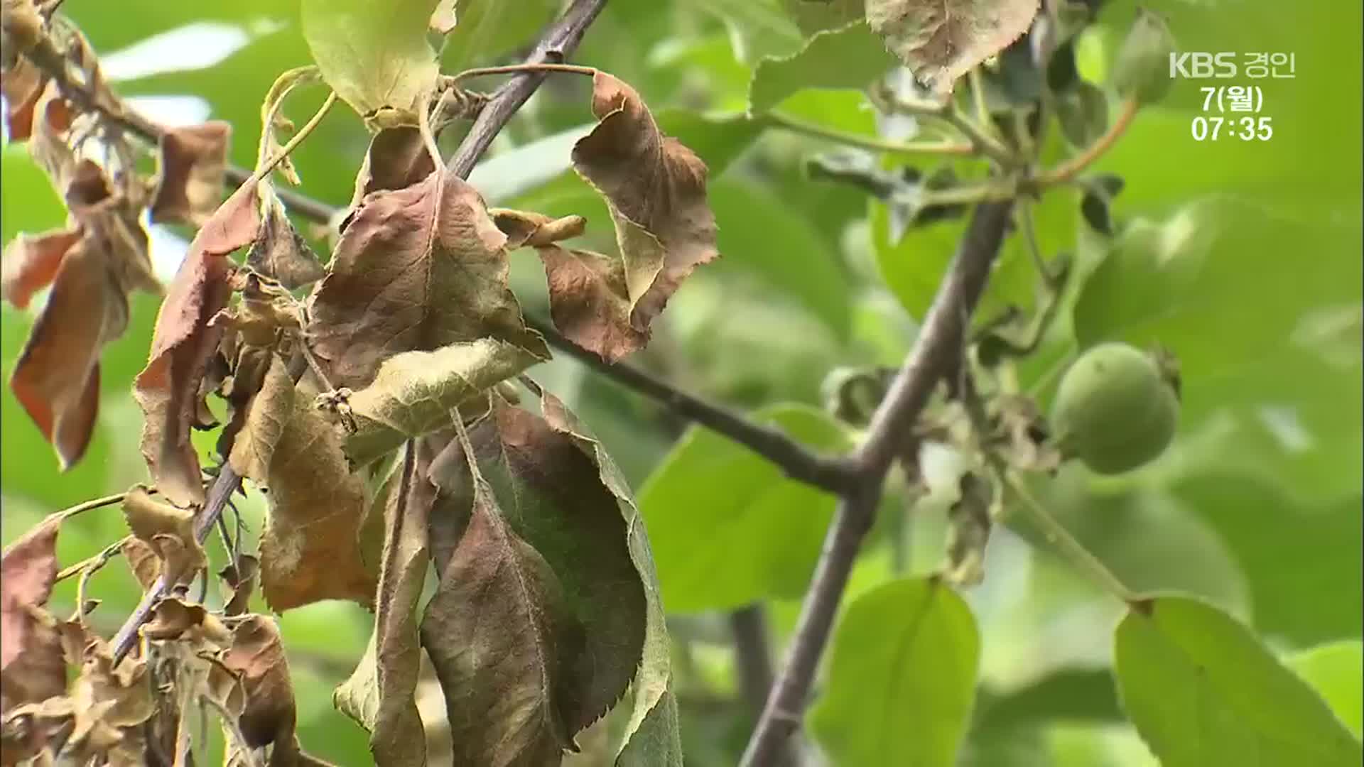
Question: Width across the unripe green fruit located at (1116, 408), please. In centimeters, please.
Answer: 2.5 cm

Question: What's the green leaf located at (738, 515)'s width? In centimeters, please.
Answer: 4.0 cm

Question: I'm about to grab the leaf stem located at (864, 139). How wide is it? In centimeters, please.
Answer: 0.2 cm

